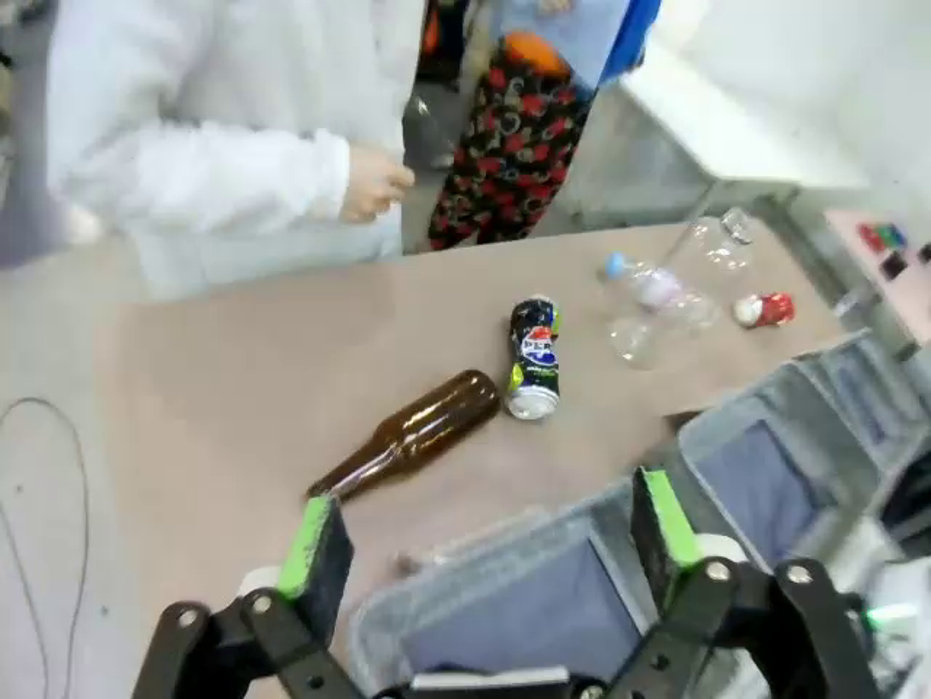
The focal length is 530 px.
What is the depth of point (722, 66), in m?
2.166
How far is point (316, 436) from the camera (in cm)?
46.1
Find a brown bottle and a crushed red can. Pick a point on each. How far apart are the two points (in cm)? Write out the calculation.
Brown bottle: at (425, 428), depth ~ 45.0 cm
Crushed red can: at (761, 309), depth ~ 73.6 cm
Difference in the image plane ~ 51.7 cm
Depth difference = 73.6 - 45.0 = 28.6 cm
Straight-line distance = sqrt(difference in the image plane**2 + depth difference**2) = sqrt(51.7**2 + 28.6**2) = 59.1 cm
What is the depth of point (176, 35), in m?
0.312
